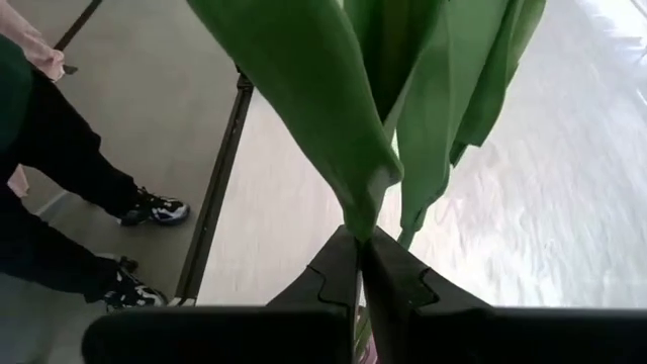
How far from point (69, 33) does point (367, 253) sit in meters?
2.774

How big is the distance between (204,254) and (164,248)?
38.24 inches

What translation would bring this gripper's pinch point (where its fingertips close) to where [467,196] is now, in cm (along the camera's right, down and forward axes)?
(13.2, -0.7, 22.2)

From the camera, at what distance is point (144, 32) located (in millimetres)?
2008

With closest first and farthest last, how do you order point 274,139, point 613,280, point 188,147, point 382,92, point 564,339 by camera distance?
point 564,339 < point 382,92 < point 613,280 < point 274,139 < point 188,147

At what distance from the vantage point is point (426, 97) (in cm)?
8.9

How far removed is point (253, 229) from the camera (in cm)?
32.2

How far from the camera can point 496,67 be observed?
91mm

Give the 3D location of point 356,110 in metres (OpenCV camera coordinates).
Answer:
(0.007, -0.017, 0.075)

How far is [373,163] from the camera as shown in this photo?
86mm

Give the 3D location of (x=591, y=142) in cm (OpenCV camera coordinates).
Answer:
(29.8, -4.9, 36.4)

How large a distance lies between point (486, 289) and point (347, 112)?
26.8 cm

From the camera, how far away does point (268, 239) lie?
1.033ft

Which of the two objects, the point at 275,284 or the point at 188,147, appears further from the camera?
the point at 188,147

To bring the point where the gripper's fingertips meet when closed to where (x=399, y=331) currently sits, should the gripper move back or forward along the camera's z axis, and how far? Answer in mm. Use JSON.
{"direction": "back", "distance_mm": 46}

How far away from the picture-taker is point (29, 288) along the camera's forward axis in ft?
3.496

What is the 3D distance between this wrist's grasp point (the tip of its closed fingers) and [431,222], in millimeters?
227

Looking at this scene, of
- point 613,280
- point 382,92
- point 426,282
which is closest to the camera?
point 426,282

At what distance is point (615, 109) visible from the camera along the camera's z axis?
38.9cm

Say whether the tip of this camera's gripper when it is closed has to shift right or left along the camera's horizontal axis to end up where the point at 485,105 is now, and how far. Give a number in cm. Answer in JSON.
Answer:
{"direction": "right", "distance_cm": 3.7}

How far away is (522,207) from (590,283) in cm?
8.4

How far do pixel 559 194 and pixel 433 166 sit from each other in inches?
12.07

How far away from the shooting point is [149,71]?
5.853 feet

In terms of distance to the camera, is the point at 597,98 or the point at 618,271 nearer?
the point at 618,271

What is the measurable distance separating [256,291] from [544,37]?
52.3 cm

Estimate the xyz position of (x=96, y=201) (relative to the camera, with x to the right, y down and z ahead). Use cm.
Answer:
(-73.6, 5.3, 102.9)

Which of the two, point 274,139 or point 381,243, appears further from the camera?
point 274,139
